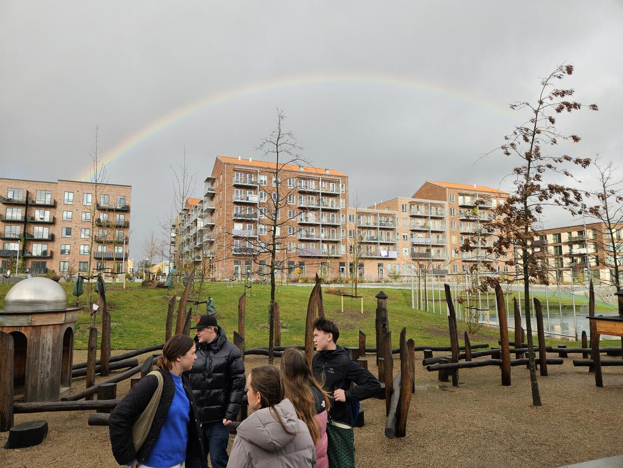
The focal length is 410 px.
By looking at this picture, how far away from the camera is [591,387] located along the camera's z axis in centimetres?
1009

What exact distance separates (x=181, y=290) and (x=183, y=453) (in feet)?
79.7

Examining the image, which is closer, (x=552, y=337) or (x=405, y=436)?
(x=405, y=436)

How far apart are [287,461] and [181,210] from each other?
21.4 meters

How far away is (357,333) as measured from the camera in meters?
19.1

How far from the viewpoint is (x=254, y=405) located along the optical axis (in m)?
2.66

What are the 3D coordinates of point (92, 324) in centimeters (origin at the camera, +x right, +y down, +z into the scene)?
(-910, 376, 1702)

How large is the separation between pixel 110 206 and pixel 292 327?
52271 millimetres

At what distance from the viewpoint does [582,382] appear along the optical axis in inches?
424

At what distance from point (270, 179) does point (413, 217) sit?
30.1 meters

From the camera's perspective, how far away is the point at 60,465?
5.42 meters

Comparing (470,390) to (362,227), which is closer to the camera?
(470,390)

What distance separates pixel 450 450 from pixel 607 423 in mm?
3473

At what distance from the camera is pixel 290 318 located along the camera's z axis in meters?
20.9

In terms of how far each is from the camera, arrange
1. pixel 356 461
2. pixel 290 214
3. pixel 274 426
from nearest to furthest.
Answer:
pixel 274 426 < pixel 356 461 < pixel 290 214

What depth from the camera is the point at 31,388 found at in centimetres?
724

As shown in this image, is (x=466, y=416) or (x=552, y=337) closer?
(x=466, y=416)

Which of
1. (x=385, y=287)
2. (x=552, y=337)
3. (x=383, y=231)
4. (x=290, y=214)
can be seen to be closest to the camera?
(x=552, y=337)

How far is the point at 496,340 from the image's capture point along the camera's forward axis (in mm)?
19453

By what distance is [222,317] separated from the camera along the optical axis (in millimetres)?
20281

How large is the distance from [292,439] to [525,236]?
8039 mm

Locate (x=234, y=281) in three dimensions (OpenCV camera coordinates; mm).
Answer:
(-7665, 4794, 41062)

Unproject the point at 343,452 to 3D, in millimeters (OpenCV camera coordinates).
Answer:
(282, 1906, 3590)
